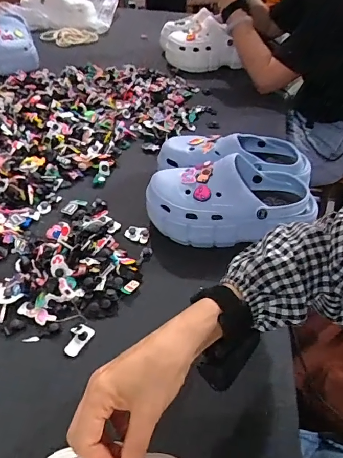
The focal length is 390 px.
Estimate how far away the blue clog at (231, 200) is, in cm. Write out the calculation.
Opposite edges: (152, 223), (308, 187)
True size ~ 24.7 cm
Size in pixels = sqrt((308 - 152)**2 + (223 - 187)**2) = 160 px
Depth = focal length * true size / size in pixels = 390 * 24.7 / 160 = 60.2 cm
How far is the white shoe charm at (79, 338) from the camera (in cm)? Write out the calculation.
Opposite edges: (88, 326), (64, 354)
True size ~ 4.5 cm
Size in pixels = sqrt((88 - 64)**2 + (354 - 326)**2) = 37 px
Depth = focal length * true size / size in pixels = 390 * 4.5 / 37 = 47.4 cm
